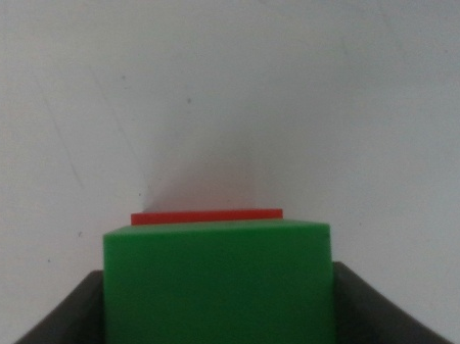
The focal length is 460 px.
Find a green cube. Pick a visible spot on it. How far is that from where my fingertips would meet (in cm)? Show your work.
Where the fingertips would meet: at (218, 304), depth ≈ 11.9 cm
Green cube: at (218, 286), depth ≈ 11.1 cm
Ahead = object depth − fingertip depth = 11.1 − 11.9 = -0.8 cm
Right of the fingertips ≈ 0.0 cm
Down from the fingertips ≈ -0.7 cm
Distance = √(ahead² + right² + down²) = √((-0.8)² + 0.0² + (-0.7)²) = 1.1 cm
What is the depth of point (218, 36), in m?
0.21
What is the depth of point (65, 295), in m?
0.20
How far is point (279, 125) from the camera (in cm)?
20.7
